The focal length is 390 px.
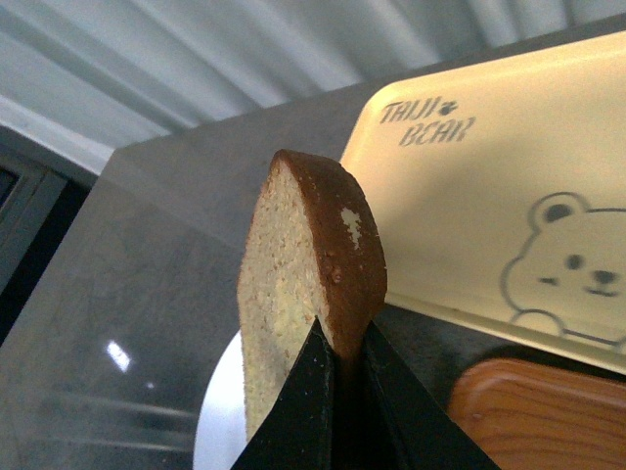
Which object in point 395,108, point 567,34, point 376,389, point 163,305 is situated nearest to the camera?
point 376,389

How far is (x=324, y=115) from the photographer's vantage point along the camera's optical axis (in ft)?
1.588

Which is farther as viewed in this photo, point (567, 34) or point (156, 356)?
point (156, 356)

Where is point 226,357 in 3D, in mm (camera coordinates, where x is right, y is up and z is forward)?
(-79, -107, 353)

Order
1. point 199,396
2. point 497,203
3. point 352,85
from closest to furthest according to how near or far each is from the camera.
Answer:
point 497,203, point 199,396, point 352,85

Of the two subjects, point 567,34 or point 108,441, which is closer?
point 567,34

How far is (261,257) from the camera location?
15.1 centimetres

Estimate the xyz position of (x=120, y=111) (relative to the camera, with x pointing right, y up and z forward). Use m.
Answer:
(-0.441, 0.294, 0.886)

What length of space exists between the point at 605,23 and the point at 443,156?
0.141 metres

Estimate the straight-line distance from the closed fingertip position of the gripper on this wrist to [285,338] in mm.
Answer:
29

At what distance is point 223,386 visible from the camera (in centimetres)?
34.6

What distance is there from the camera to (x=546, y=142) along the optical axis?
266 millimetres

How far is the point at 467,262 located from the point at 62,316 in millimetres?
877

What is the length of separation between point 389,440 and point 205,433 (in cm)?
31.9

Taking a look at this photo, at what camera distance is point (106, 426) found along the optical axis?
0.517 metres

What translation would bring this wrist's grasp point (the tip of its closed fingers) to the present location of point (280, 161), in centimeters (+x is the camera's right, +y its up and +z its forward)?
(-1.8, 4.7, 2.1)

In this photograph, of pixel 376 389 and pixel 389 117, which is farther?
pixel 389 117

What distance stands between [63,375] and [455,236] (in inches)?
28.41

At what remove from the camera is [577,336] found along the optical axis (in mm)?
203

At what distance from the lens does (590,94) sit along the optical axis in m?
0.261

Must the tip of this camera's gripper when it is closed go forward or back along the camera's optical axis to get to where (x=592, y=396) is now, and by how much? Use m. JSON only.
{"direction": "forward", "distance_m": 0.089}

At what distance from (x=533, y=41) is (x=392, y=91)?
0.419 feet

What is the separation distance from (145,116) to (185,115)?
0.150 m

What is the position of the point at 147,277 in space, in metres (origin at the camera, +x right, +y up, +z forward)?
(-0.270, -0.062, 0.632)

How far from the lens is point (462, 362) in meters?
0.238

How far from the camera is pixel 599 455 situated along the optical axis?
179 mm

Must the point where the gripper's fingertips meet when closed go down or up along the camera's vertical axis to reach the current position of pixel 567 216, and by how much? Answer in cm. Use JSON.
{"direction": "up", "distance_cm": 3.6}
